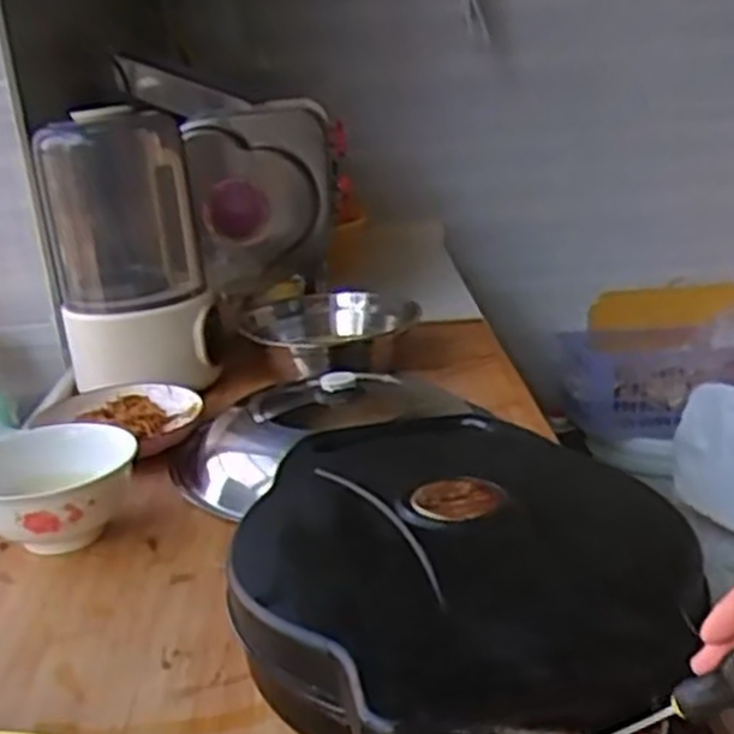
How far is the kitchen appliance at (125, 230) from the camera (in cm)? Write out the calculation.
Opposite edges: (103, 106), (150, 382)
Physical size ≈ 34.0 cm
Size in the image = √((150 - 103)² + (382 - 106)²) = 280 px
Focal length ≈ 900 px
Depth = focal length × physical size / size in the image = 900 × 34.0 / 280 = 109.3 cm
